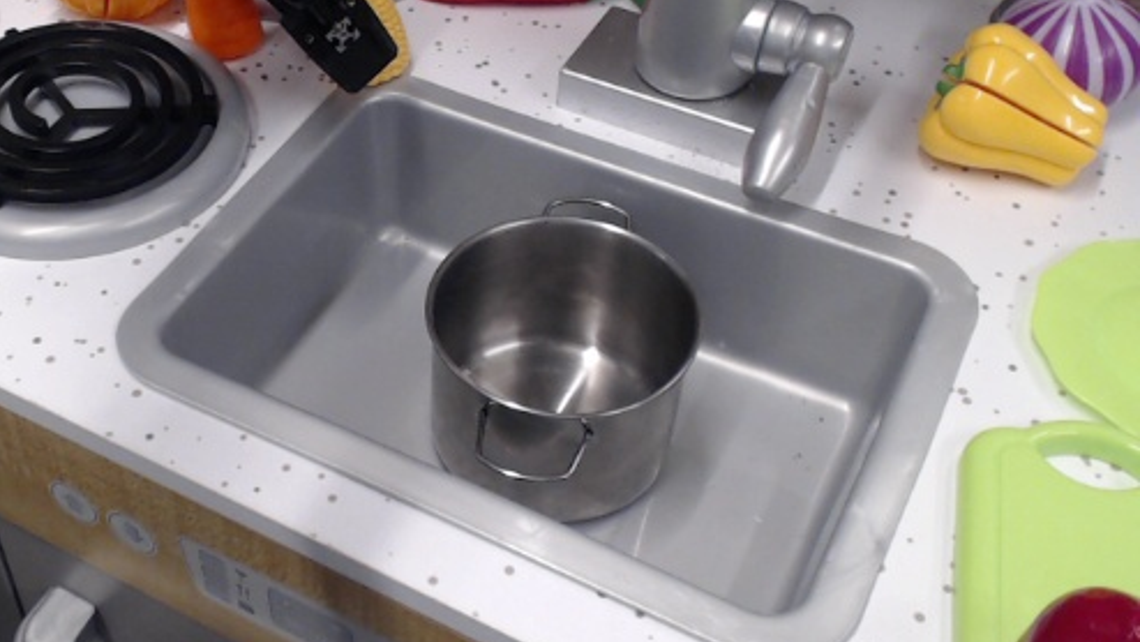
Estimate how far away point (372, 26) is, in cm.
52.2
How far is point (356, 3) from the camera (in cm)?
50.8
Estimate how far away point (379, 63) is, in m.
0.54
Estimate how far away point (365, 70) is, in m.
0.54
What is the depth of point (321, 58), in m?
0.52
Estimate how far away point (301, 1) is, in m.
0.49
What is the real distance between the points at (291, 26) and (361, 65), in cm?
4.1
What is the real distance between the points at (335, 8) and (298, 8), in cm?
1.4
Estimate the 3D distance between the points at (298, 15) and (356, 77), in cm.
4.3
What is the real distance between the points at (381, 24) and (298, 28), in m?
0.04
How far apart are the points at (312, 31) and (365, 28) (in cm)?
2.9
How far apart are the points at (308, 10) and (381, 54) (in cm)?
4.7
